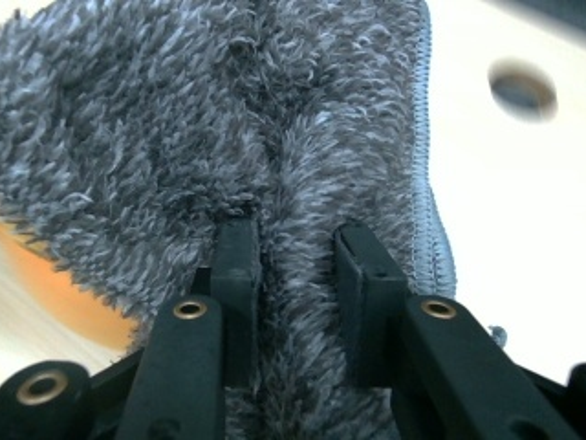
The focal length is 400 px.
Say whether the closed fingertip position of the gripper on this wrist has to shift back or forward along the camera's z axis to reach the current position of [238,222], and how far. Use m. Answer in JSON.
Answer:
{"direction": "back", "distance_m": 0.018}

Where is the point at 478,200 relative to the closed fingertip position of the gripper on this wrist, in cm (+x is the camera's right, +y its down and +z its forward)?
(11.9, -1.9, 15.3)

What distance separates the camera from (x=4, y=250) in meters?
0.21

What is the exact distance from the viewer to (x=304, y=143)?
99mm

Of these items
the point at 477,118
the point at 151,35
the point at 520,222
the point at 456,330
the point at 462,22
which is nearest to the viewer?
the point at 456,330

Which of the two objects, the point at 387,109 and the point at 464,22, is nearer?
the point at 387,109

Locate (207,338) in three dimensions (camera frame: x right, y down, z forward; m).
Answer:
(-0.014, 0.019, 0.062)

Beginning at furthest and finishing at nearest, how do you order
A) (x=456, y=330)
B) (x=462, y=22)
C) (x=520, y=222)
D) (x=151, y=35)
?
1. (x=462, y=22)
2. (x=520, y=222)
3. (x=151, y=35)
4. (x=456, y=330)

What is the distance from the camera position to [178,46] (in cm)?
9.0

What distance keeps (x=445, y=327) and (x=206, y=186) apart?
5.9 centimetres

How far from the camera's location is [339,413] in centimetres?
8.2

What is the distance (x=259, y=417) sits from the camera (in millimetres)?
87

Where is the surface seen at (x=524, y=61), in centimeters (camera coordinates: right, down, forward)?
(18.1, -12.5, 32.8)

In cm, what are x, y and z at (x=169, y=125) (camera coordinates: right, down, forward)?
(-2.9, -2.2, 9.2)

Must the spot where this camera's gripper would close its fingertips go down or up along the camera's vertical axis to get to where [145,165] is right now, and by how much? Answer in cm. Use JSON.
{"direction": "up", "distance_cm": 1.9}

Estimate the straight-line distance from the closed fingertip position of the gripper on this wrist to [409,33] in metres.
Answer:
0.07

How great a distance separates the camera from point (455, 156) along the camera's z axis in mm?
279

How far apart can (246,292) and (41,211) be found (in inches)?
1.91

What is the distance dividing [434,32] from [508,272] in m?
0.20

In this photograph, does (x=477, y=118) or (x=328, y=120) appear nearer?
(x=328, y=120)

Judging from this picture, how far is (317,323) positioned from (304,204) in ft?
0.09

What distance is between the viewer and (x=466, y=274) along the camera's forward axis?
9.52 inches

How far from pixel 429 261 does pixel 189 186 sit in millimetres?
66

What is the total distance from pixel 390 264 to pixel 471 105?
26.3 cm

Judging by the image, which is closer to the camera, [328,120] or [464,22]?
[328,120]

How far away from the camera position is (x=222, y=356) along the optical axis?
0.06m

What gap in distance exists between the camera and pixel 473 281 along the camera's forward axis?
240 mm
